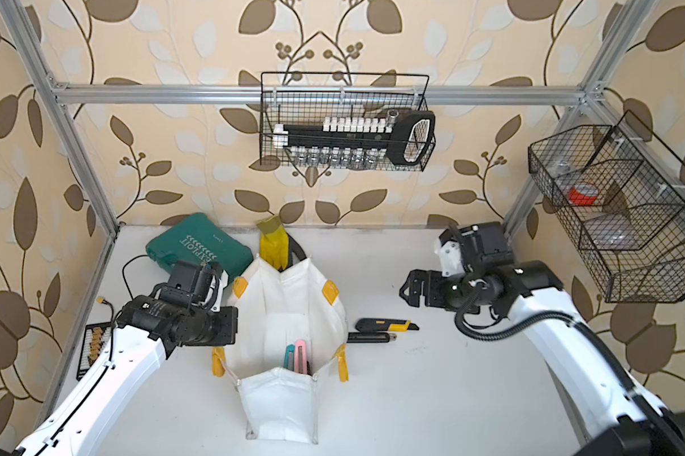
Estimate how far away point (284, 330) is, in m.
1.00
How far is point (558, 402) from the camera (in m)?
0.90
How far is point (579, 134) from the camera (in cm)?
93.1
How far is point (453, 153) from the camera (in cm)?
106.0
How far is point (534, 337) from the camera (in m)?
0.53
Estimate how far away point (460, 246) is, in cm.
63.3
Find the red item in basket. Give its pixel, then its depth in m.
(575, 197), 0.821 m
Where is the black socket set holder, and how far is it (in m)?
(360, 141), 0.860 m
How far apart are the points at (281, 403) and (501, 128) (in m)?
0.84
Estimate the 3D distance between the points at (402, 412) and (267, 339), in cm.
34.4
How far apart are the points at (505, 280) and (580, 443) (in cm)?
53.8
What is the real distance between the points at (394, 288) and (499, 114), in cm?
48.2
